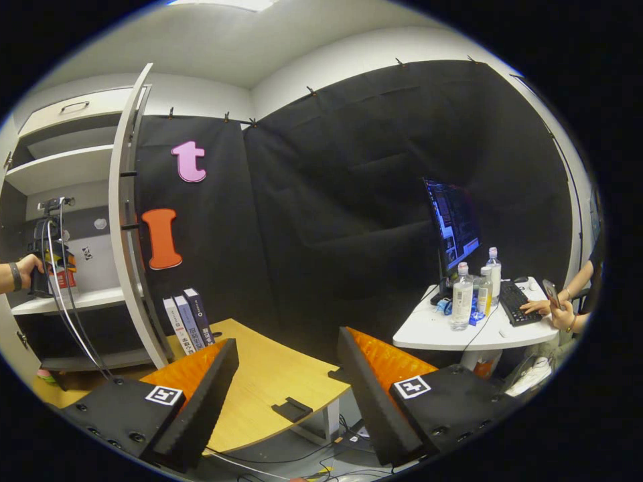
Pixel 247,391 is how far from pixel 378,272, in m? Roughly is fine. Tell me briefly.
That's roughly 0.71 metres.
Pixel 234,229 is how far from pixel 116,301, in m? Roughly is fine. Tell me briefly.
That's roughly 0.77 metres.
Pixel 402,298 is how far from pixel 341,138, in m? Roughly is fine. Tell me briefly.
That's roughly 0.83 metres.
Tell me the distance from the viewpoint to pixel 341,138. Answer in m. Roughly is fine. Tell me briefly.
Approximately 0.88 metres.
I need to know: is pixel 378,272 over 0.49 metres from the camera? Answer yes or no.
yes
Which is nearer to us in this shot, pixel 247,391 or pixel 402,298? Tell me briefly.
Pixel 247,391 is closer.
